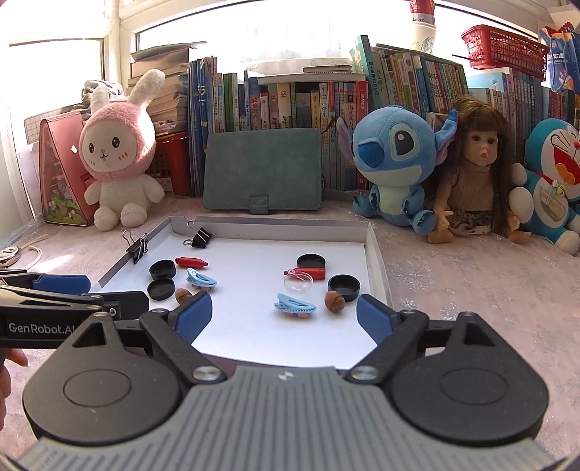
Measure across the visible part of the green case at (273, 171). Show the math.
Real size ≈ 21.3 cm
Endpoints: (204, 173), (321, 170)
Size in the image = √((321 - 204)² + (173 - 170)²) = 117 px
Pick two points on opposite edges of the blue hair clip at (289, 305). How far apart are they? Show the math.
Real size ≈ 3.4 cm
Endpoints: (277, 301), (311, 312)
Size in the image = √((311 - 277)² + (312 - 301)²) = 36 px
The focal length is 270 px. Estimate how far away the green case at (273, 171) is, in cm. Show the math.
Depth = focal length · real size / size in the image = 270 · 21.3 / 117 = 49.2 cm
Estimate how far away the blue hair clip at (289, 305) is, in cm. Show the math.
Depth = focal length · real size / size in the image = 270 · 3.4 / 36 = 25.5 cm
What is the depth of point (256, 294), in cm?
28.2
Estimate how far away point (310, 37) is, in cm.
61.1
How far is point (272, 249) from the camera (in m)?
0.357
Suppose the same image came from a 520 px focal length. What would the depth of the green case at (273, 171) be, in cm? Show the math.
Depth = focal length · real size / size in the image = 520 · 21.3 / 117 = 94.7 cm
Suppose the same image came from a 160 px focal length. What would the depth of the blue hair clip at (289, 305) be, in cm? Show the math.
Depth = focal length · real size / size in the image = 160 · 3.4 / 36 = 15.1 cm
